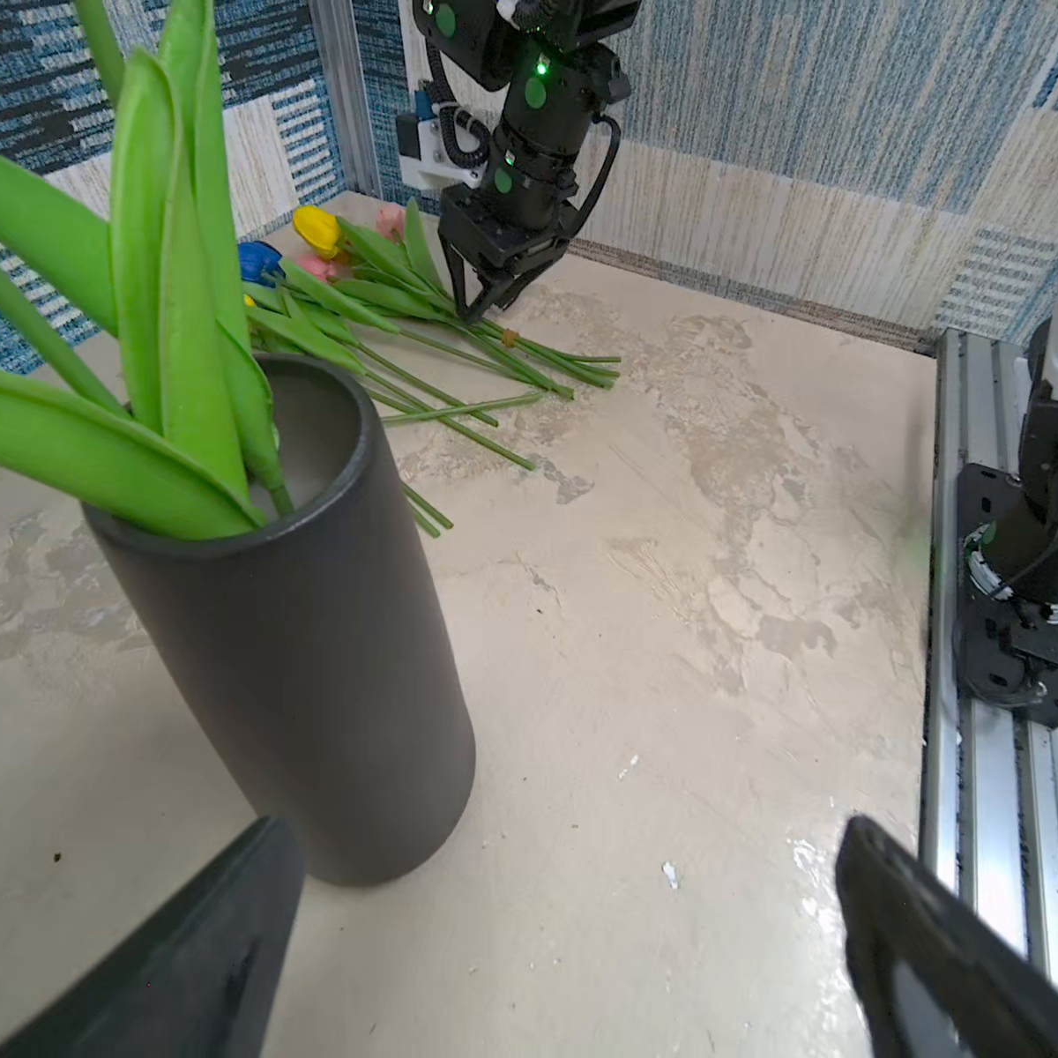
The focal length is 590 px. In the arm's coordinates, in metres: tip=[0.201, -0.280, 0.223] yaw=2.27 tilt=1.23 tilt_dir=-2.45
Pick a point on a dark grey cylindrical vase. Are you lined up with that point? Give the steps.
Dark grey cylindrical vase: pixel (292, 619)
Spot straight below the gripper: (547, 1020)
Gap right in the image ≈ -0.064 m
Gap up in the image ≈ 0.055 m
Image right, in the arm's axes = (cos(yaw), sin(yaw)) = (cos(2.27), sin(2.27)) = (-0.644, 0.765)
Image up, in the arm's axes = (-sin(yaw), cos(yaw)) = (-0.765, -0.644)
Move = gap right · image right + gap up · image up = -0.064 · (-0.644, 0.765) + 0.055 · (-0.765, -0.644) = (-0.001, -0.084) m
Goal = tip + move = (0.201, -0.280) + (-0.001, -0.084) = (0.200, -0.364) m
Length of the move = √((-0.001)² + (-0.084)²) = 0.084 m
Lined up (within 0.02 m)? 0.084 ≥ 0.02, so no
